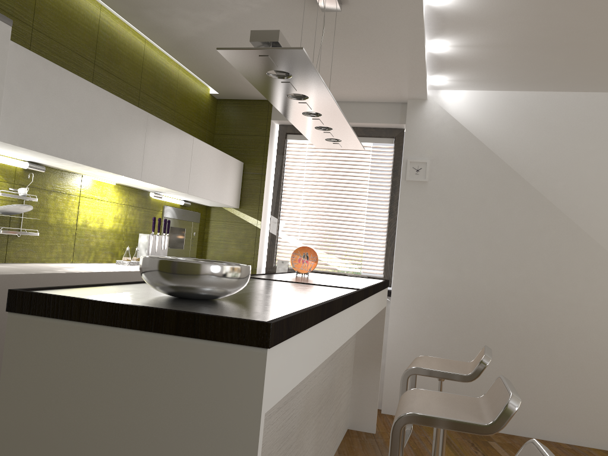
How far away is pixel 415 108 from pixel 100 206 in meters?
2.67

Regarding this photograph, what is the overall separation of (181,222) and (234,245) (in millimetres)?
602

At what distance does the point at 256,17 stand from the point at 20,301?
8.02ft

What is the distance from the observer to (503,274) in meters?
4.24

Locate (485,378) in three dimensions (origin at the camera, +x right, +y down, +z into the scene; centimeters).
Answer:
(146, 121, 422)

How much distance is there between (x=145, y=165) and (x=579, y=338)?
3.45m

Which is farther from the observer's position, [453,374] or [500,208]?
[500,208]

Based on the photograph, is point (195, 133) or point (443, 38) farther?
point (195, 133)

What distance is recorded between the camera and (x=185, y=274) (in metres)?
1.35

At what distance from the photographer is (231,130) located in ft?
16.4

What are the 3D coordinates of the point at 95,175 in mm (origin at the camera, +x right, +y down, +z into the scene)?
(-1265, -319, 3199)

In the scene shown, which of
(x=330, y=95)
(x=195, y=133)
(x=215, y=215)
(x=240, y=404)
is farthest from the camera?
(x=215, y=215)

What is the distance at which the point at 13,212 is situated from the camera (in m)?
2.62

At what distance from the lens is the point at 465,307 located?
4294 mm

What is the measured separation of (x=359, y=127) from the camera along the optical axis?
4.87 metres

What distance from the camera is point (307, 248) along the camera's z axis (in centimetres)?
344

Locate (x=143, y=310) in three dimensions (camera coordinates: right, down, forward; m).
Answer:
(-0.36, 0.18, 1.17)

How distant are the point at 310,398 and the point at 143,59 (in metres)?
2.67

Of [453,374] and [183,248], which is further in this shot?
[183,248]

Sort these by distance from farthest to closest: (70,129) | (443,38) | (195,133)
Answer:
(195,133) → (443,38) → (70,129)

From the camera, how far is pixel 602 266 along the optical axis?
4.07 m

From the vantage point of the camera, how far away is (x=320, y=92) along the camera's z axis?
2.31m

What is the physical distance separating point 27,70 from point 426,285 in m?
3.26
